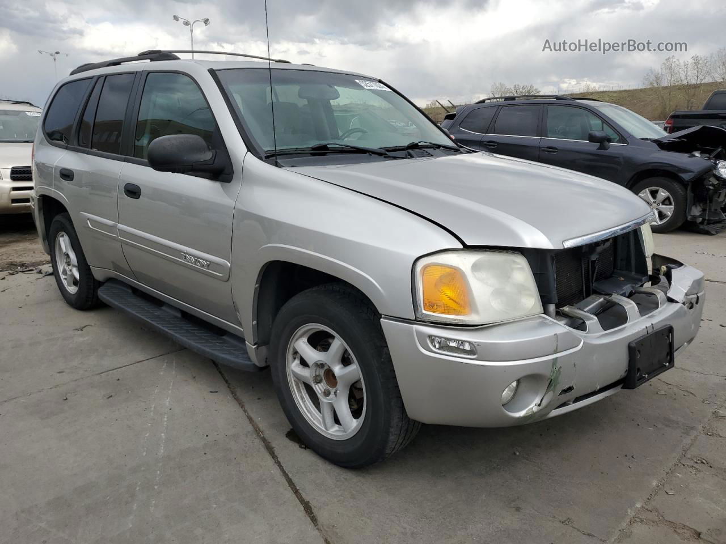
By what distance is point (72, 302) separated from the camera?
4695 millimetres

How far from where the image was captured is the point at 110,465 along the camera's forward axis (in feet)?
8.67

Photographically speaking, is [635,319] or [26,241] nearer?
[635,319]

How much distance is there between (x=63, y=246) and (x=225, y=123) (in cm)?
247

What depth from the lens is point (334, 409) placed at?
2625 millimetres

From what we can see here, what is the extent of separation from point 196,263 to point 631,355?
6.76 feet

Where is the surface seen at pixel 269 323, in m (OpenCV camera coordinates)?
(-0.44, 0.24, 2.82)

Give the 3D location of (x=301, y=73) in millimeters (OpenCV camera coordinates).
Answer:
(-356, -1146, 3455)

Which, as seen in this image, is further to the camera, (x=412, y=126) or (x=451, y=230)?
(x=412, y=126)

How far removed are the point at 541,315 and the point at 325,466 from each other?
1.15m

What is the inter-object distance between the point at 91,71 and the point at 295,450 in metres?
3.22

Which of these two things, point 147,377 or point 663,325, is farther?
point 147,377

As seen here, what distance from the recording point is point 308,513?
2.31 metres

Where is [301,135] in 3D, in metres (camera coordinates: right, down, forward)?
(-0.31, -0.69, 3.03)

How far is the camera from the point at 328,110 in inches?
130

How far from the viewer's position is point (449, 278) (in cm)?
208

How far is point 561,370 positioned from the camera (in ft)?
6.94

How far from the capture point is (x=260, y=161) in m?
2.74

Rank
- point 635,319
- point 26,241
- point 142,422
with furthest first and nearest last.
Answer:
1. point 26,241
2. point 142,422
3. point 635,319

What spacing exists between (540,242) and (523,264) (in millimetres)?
98

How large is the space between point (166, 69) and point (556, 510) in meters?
3.04

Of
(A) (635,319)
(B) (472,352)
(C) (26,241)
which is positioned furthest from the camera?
(C) (26,241)

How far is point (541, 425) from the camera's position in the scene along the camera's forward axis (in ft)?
9.51
